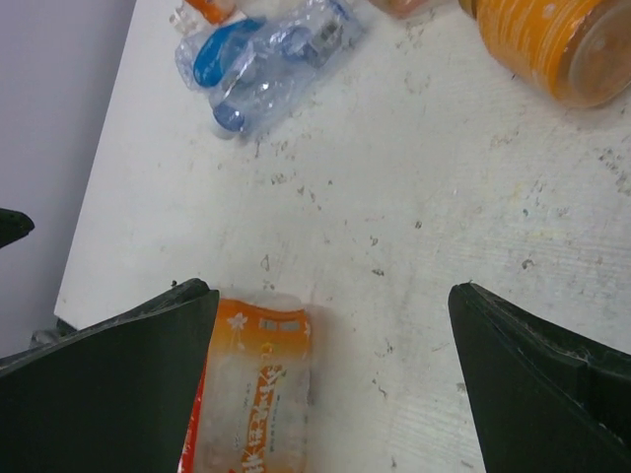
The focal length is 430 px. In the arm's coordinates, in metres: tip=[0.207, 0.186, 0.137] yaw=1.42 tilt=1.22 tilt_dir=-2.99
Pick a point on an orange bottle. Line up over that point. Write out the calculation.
Orange bottle: at (577, 44)
Going straight down, the gripper lands at: (482, 310)
Error right in the image ≈ 0.075 m
Error up in the image ≈ 0.116 m
Image right, in the arm's axes = (cos(yaw), sin(yaw)) = (cos(1.42), sin(1.42)) = (0.150, 0.989)
Image up, in the arm's axes = (-sin(yaw), cos(yaw)) = (-0.989, 0.150)
Move = error right × image right + error up × image up = 0.075 × (0.150, 0.989) + 0.116 × (-0.989, 0.150) = (-0.103, 0.092) m
New position = tip + move = (0.207, 0.186) + (-0.103, 0.092) = (0.104, 0.278) m
Distance to move = √((-0.103)² + 0.092²) = 0.138 m
Already lined up (within 0.02 m)? 0.138 ≥ 0.02, so no
